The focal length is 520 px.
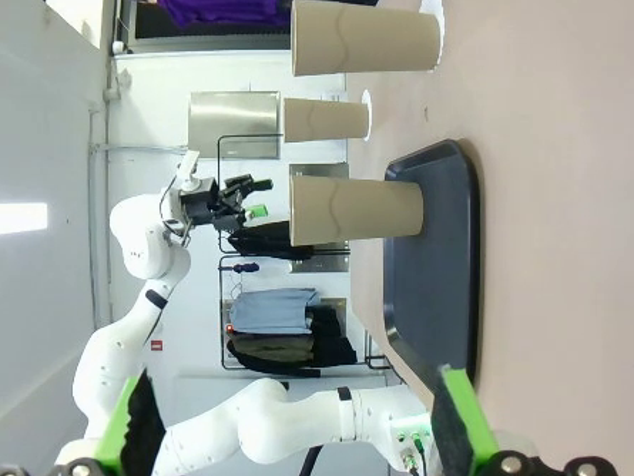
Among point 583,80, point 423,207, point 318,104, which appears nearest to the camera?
point 583,80

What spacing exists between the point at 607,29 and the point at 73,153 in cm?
394.1

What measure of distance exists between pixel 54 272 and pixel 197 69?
2.07 meters

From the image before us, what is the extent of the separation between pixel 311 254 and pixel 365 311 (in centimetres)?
324.6

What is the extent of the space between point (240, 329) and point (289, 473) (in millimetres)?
1440

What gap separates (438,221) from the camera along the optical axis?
548 mm

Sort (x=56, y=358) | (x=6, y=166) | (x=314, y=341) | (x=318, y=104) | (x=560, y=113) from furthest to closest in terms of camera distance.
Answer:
(x=314, y=341)
(x=56, y=358)
(x=6, y=166)
(x=318, y=104)
(x=560, y=113)

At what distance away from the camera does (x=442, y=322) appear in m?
0.53

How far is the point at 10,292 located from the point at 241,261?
1980mm

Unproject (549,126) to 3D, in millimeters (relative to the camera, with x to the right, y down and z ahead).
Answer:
(155, -74, 316)

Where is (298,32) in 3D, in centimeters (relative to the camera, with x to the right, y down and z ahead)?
(-1.7, -20.7, 49.2)

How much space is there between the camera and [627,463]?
0.22 metres

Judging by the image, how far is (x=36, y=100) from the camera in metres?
2.93

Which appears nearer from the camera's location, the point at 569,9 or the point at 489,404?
the point at 569,9

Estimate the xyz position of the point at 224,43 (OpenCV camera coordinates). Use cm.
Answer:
(-78.2, -167.2, 418.1)

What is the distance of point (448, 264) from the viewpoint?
51.6 cm

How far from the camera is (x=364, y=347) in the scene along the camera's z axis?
4273 mm

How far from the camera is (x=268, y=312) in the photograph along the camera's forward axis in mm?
4050

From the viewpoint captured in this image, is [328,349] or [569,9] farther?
[328,349]

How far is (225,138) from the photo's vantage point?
4214 millimetres

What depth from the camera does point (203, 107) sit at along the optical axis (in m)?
4.18

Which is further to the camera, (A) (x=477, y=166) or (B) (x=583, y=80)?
(A) (x=477, y=166)

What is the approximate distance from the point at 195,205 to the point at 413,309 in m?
0.48
